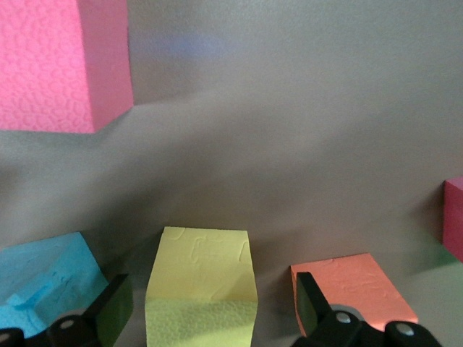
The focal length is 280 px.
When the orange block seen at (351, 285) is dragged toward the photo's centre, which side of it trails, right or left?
right
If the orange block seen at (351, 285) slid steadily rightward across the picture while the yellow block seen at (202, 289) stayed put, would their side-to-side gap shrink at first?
no
